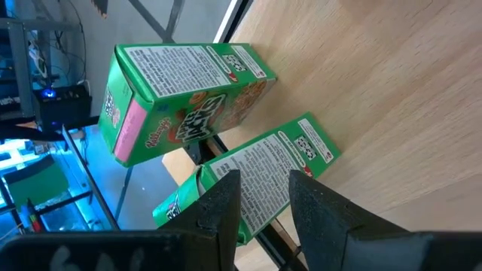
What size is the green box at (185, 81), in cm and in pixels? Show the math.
Physical size: about 12.5 cm
Edges: (100, 114), (257, 55)
Apparent size = sqrt((257 - 100)^2 + (114 - 55)^2) = 168 px
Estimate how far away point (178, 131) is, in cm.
17.0
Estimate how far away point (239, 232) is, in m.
0.10
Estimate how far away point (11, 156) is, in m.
3.32
